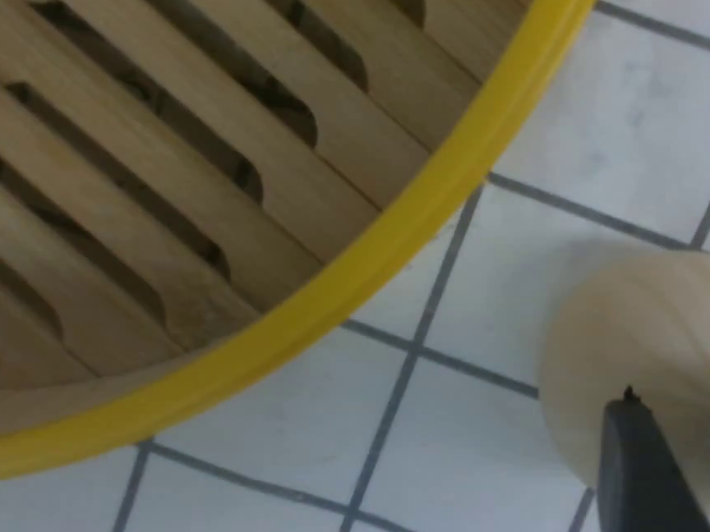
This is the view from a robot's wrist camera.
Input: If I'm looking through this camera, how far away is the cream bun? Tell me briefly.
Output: From the lens, the cream bun is about 129 millimetres away.
